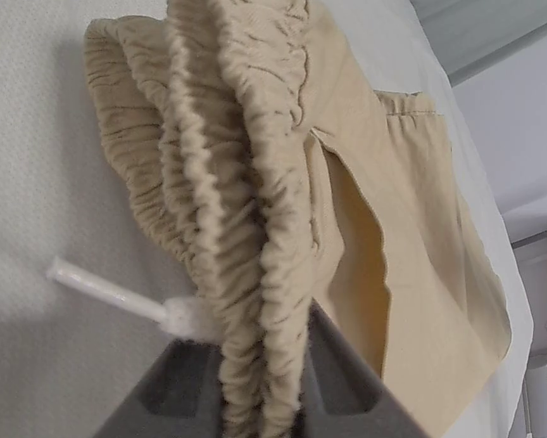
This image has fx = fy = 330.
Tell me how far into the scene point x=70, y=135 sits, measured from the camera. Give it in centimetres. 8.7
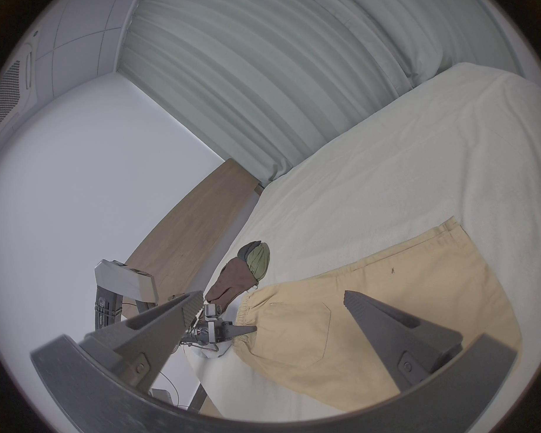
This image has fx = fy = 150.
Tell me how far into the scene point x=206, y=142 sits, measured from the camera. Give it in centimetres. 133.5
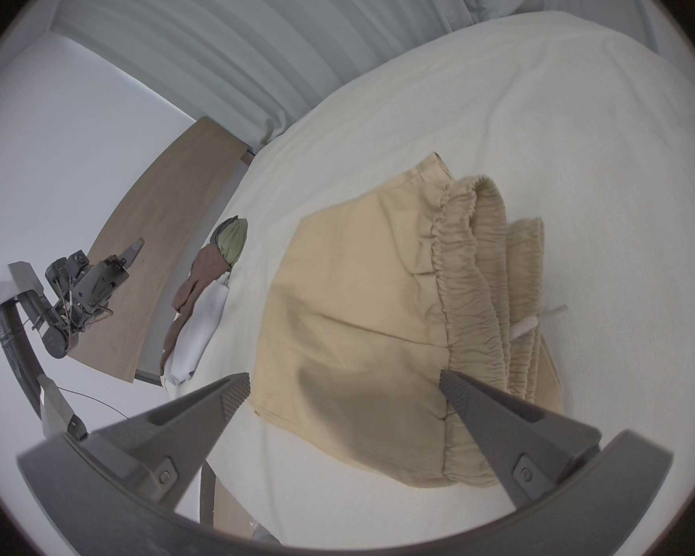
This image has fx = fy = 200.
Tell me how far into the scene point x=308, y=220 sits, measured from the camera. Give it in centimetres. 26.6
